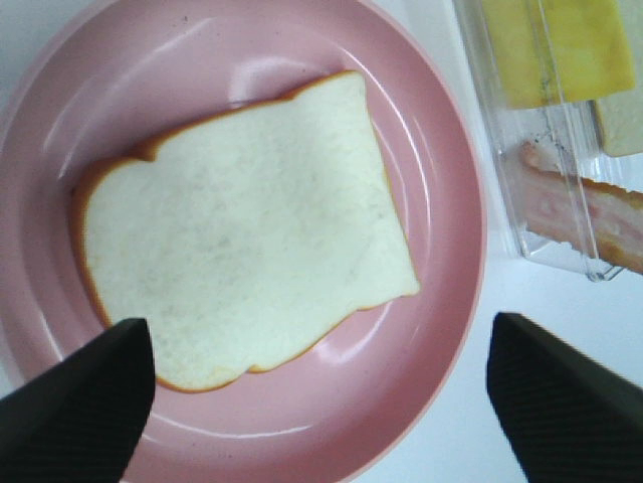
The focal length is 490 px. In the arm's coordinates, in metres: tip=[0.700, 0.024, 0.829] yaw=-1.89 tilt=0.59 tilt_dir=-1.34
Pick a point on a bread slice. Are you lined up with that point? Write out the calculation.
Bread slice: pixel (257, 231)
Where the gripper would land: (217, 292)
Gap right in the image ≈ 0.016 m
Gap up in the image ≈ 0.022 m
Image right, in the arm's axes = (cos(yaw), sin(yaw)) = (cos(-1.89), sin(-1.89)) = (-0.314, -0.949)
Image up, in the arm's axes = (-sin(yaw), cos(yaw)) = (0.949, -0.314)
Move = gap right × image right + gap up × image up = 0.016 × (-0.314, -0.949) + 0.022 × (0.949, -0.314) = (0.016, -0.022) m
Target = tip + move = (0.700, 0.024) + (0.016, -0.022) = (0.716, 0.002) m
Length of the move = √(0.016² + (-0.022)²) = 0.027 m
Lined up (within 0.02 m)? 0.027 ≥ 0.02, so no
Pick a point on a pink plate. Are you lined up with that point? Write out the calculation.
Pink plate: pixel (137, 67)
Where the gripper would land: (217, 292)
Gap right in the image ≈ -0.024 m
Gap up in the image ≈ 0.082 m
Image right, in the arm's axes = (cos(yaw), sin(yaw)) = (cos(-1.89), sin(-1.89)) = (-0.314, -0.949)
Image up, in the arm's axes = (-sin(yaw), cos(yaw)) = (0.949, -0.314)
Move = gap right × image right + gap up × image up = -0.024 × (-0.314, -0.949) + 0.082 × (0.949, -0.314) = (0.085, -0.003) m
Target = tip + move = (0.700, 0.024) + (0.085, -0.003) = (0.785, 0.021) m
Length of the move = √(0.085² + (-0.003)²) = 0.085 m
Lined up (within 0.02 m)? 0.085 ≥ 0.02, so no
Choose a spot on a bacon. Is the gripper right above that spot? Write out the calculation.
Bacon: pixel (615, 208)
Where the gripper would land: (217, 292)
Gap right in the image ≈ 0.184 m
Gap up in the image ≈ 0.031 m
Image right, in the arm's axes = (cos(yaw), sin(yaw)) = (cos(-1.89), sin(-1.89)) = (-0.314, -0.949)
Image up, in the arm's axes = (-sin(yaw), cos(yaw)) = (0.949, -0.314)
Move = gap right × image right + gap up × image up = 0.184 × (-0.314, -0.949) + 0.031 × (0.949, -0.314) = (-0.028, -0.184) m
Target = tip + move = (0.700, 0.024) + (-0.028, -0.184) = (0.672, -0.160) m
Length of the move = √((-0.028)² + (-0.184)²) = 0.186 m
Lined up (within 0.02 m)? 0.186 ≥ 0.02, so no
